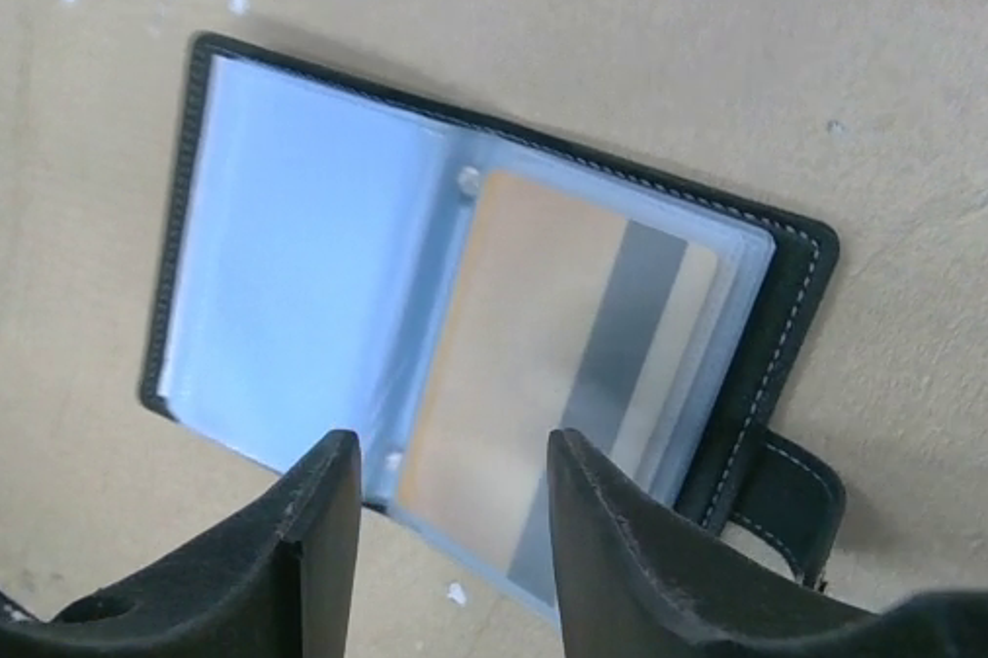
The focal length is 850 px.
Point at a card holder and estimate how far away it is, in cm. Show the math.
Pixel: (453, 287)
Opposite edges: (432, 540), (561, 138)
Size in pixels = √((561 − 432)² + (540 − 138)²) = 422 px
Real size ≈ 9.9 cm
Distance from the camera = focal length × real size / size in pixels = 850 × 9.9 / 422 = 19.9 cm
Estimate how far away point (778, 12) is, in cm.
15.7
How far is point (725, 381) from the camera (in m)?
0.165
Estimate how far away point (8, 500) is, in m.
0.320
